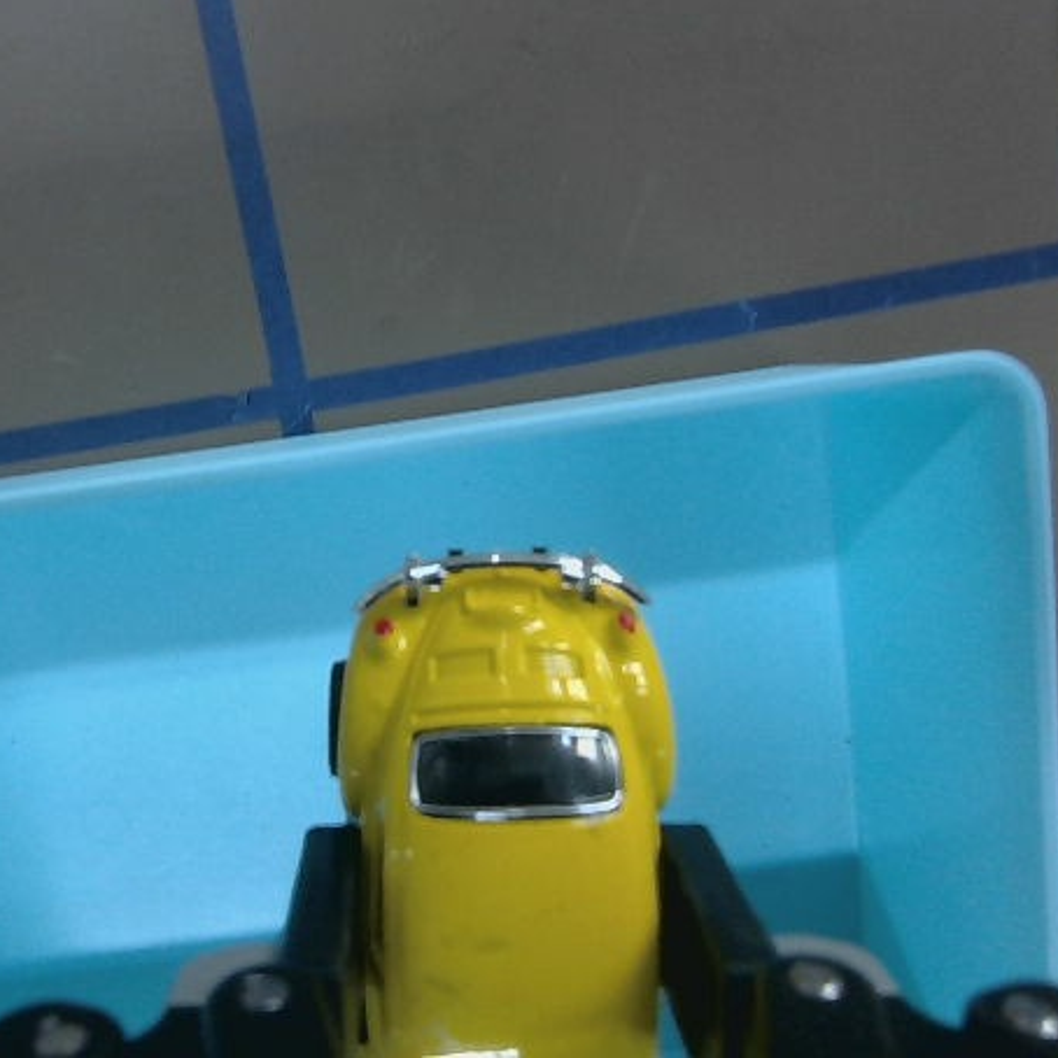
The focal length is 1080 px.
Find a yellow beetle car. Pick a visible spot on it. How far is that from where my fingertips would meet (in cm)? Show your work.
Where the fingertips would meet: at (508, 896), depth ≈ 16.0 cm
Yellow beetle car: at (502, 732), depth ≈ 13.4 cm
Ahead = object depth - fingertip depth = 13.4 - 16.0 = -2.6 cm
Right of the fingertips ≈ -0.3 cm
Down from the fingertips ≈ -3.0 cm
Straight-line distance = √(ahead² + right² + down²) = √((-2.6)² + (-0.3)² + (-3.0)²) = 4.0 cm
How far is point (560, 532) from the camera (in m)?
0.32
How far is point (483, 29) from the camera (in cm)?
30.2
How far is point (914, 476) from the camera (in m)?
0.27
